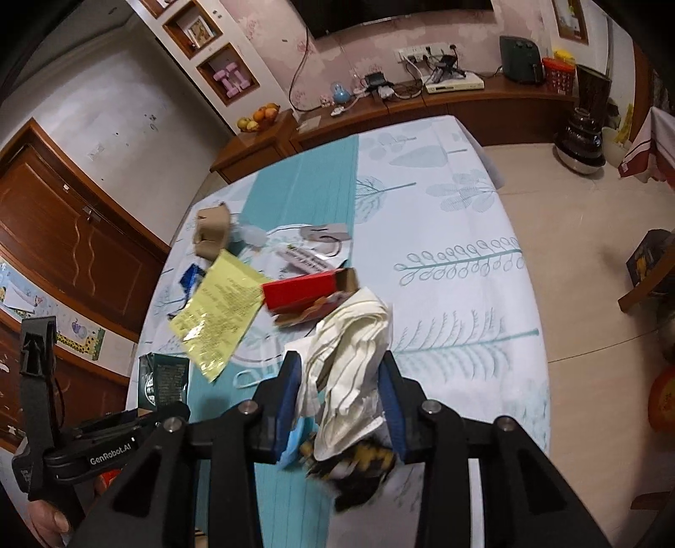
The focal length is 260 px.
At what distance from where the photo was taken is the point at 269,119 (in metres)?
1.17

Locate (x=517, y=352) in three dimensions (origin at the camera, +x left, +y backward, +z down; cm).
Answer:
(-15.0, -17.3, 5.2)

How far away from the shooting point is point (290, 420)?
3.21 inches

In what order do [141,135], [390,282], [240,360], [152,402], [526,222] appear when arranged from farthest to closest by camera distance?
1. [141,135]
2. [526,222]
3. [240,360]
4. [390,282]
5. [152,402]

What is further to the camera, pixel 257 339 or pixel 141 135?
pixel 141 135

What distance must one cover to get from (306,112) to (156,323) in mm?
1628

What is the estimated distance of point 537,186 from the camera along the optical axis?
914mm

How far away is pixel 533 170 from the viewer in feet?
3.14

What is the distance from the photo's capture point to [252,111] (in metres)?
1.31

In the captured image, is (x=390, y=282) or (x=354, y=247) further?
(x=354, y=247)

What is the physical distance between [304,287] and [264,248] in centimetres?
15.5

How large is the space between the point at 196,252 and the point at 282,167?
24.3cm

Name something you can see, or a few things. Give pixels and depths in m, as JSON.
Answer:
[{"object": "tissue wad", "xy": [349, 350], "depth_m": 0.094}]

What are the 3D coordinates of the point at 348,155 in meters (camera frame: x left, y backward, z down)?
(-0.018, -0.394, -0.228)

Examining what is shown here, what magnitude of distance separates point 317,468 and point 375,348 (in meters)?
0.13

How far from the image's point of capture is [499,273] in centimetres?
20.9

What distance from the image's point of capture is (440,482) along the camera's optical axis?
0.04 m

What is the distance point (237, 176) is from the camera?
1.36m
